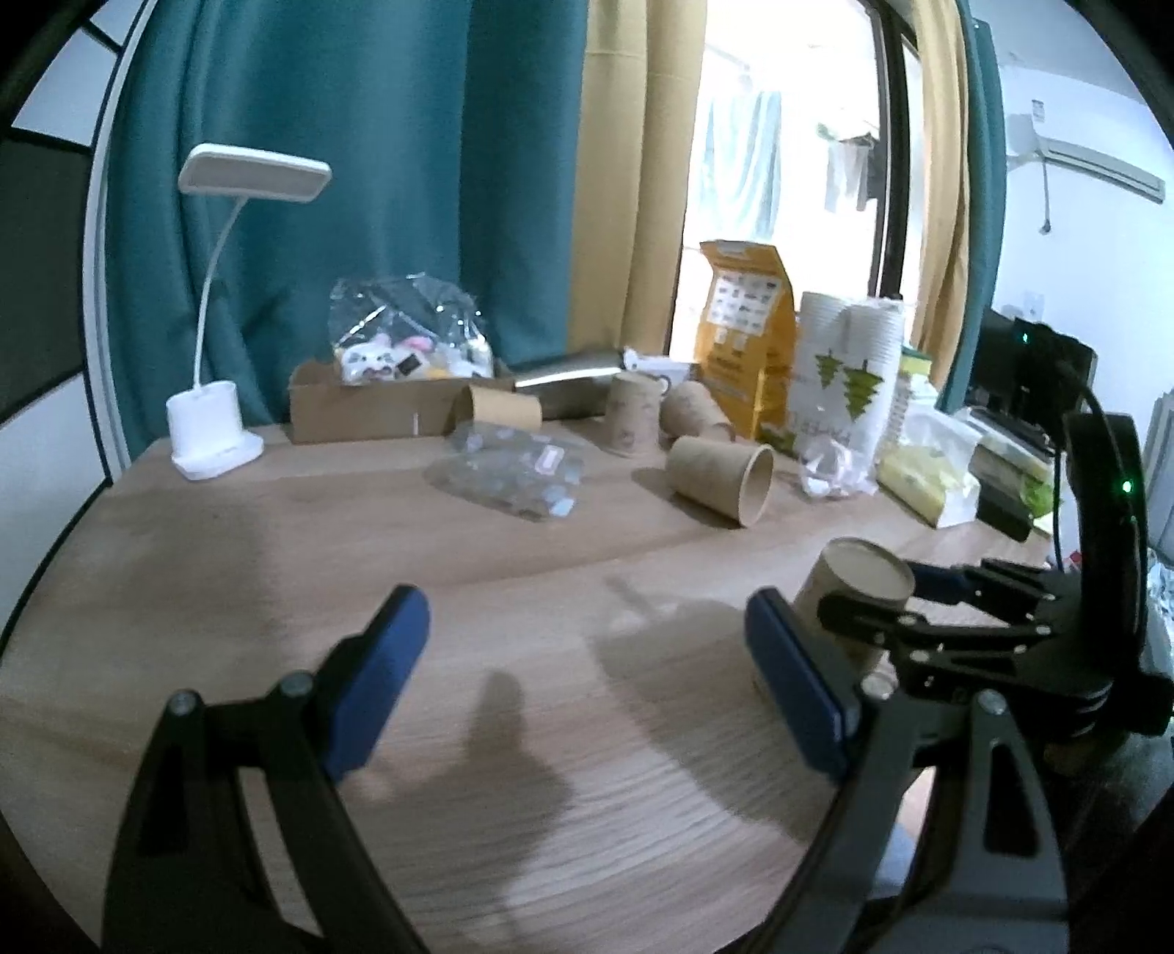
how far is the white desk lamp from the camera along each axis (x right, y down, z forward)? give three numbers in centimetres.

(-39.3, -4.2, 35.1)

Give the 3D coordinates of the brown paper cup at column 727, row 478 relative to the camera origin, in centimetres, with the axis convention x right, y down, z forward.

(11.4, 0.0, 34.9)

